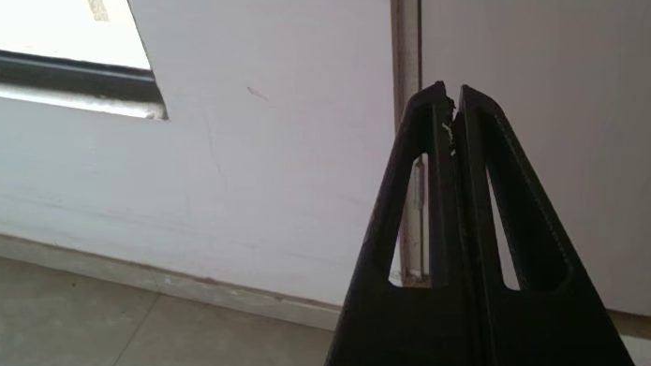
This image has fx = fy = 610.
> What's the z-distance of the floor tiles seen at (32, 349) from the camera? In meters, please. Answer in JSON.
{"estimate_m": 1.4}
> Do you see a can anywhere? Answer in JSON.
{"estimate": false}
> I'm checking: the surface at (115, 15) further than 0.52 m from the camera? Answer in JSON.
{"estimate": true}
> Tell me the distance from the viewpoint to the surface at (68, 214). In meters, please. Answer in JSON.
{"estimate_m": 1.4}
